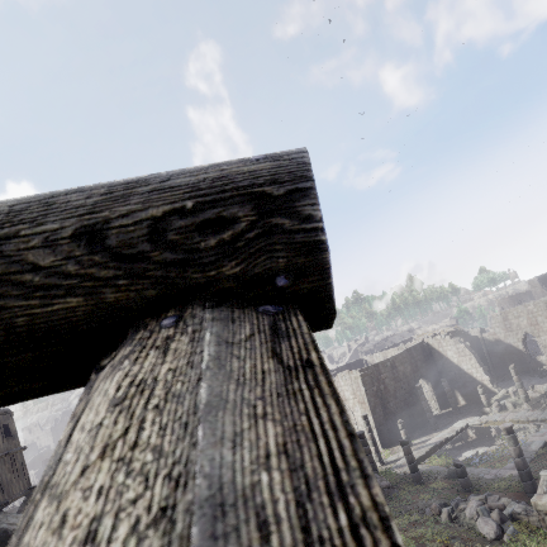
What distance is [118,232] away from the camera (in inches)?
31.2

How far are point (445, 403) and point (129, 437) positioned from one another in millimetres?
44147

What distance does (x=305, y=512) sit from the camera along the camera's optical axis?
36 cm

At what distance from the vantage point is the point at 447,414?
3642cm

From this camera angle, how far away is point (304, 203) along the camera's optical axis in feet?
2.59

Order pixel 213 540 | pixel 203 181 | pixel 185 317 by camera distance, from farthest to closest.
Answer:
pixel 203 181 > pixel 185 317 > pixel 213 540

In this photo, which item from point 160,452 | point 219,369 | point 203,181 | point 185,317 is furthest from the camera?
point 203,181

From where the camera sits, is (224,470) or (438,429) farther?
(438,429)

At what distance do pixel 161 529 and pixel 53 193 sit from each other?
29.8 inches

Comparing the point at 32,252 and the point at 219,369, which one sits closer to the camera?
the point at 219,369

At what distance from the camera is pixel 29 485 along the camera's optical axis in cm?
3075

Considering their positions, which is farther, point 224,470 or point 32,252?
point 32,252

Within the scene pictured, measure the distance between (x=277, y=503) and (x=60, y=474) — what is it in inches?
11.3

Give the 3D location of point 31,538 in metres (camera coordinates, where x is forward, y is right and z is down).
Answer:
(0.43, -0.24, 0.26)

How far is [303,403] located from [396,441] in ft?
127

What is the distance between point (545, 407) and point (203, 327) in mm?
35828

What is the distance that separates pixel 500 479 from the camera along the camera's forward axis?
1998 cm

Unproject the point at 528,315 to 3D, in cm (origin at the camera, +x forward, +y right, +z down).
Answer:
(4011, 2714, 453)

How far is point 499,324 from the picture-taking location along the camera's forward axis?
43.0 m

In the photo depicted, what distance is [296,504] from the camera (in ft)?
1.21

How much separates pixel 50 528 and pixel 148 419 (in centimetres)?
13

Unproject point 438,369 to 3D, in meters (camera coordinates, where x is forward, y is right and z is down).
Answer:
(39.63, 16.95, 9.77)

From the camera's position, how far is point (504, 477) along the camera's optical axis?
64.0 ft
